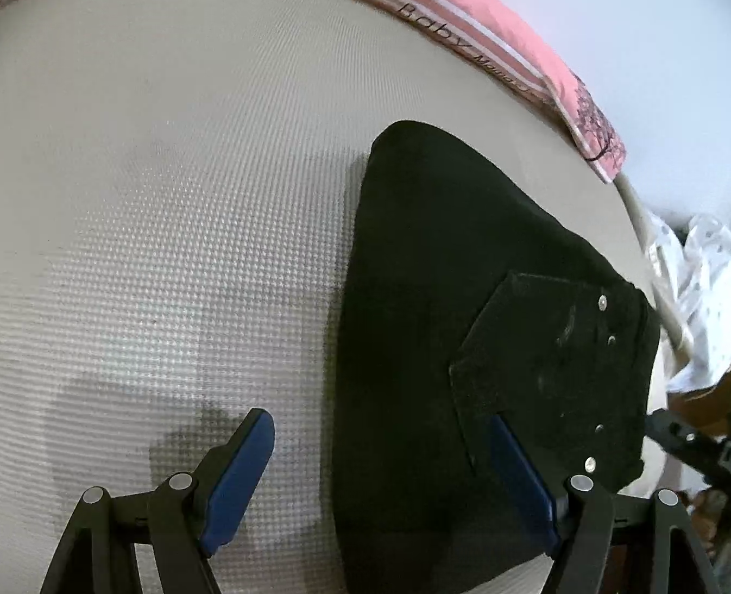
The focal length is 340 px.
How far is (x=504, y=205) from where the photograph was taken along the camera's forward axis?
15.8cm

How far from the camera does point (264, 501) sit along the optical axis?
0.118 metres

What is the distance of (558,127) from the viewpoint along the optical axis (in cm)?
41.1

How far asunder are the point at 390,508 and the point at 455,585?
53 millimetres

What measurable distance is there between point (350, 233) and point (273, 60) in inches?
5.66

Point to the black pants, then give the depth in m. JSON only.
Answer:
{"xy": [432, 347], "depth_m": 0.139}

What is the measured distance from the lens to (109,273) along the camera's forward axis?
0.114m

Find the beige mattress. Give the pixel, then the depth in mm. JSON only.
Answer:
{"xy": [133, 226], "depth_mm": 123}

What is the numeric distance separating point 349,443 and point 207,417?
0.060 meters

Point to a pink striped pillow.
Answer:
[486, 31]

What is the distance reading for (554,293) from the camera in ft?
0.537

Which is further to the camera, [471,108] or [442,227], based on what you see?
[471,108]

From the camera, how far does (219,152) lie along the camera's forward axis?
0.151 meters

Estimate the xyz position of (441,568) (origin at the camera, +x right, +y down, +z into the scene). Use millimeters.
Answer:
(33, 120, 109)

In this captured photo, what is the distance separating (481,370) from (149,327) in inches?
5.80

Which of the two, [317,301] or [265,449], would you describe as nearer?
[265,449]

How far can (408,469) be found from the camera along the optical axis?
126 mm

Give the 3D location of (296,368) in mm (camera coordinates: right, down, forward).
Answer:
(-31, 31, 143)

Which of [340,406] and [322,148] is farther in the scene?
[322,148]

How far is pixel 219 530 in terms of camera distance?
0.201 feet
